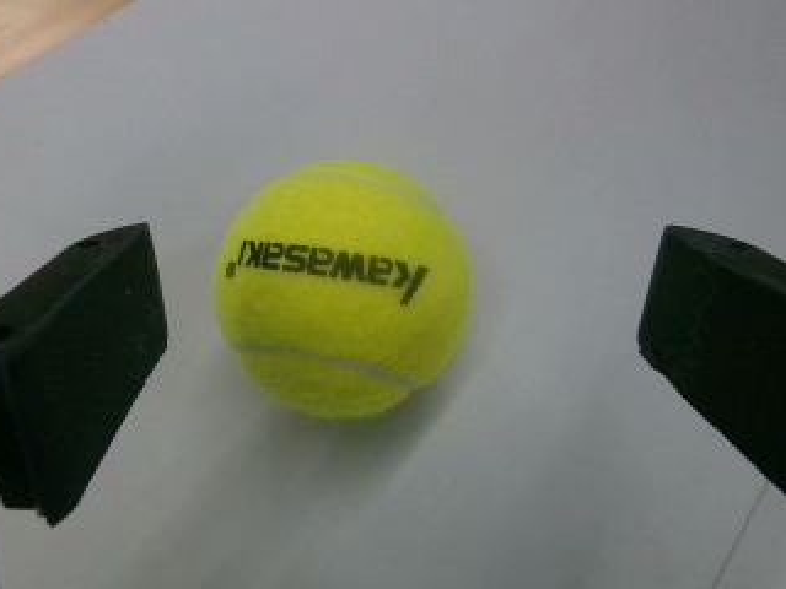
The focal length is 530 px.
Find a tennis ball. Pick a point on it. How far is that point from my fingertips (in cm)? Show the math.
Where the fingertips would meet: pixel (391, 271), depth ≈ 10.8 cm
Tennis ball: pixel (340, 276), depth ≈ 11.1 cm
Forward = object depth - fingertip depth = 11.1 - 10.8 = 0.3 cm
Right of the fingertips ≈ -1.1 cm
Down from the fingertips ≈ 0.1 cm
Distance = sqrt(forward^2 + right^2 + down^2) = sqrt(0.3^2 + (-1.1)^2 + 0.1^2) = 1.1 cm
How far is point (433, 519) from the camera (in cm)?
14.8
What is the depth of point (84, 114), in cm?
20.3
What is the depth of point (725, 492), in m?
0.16
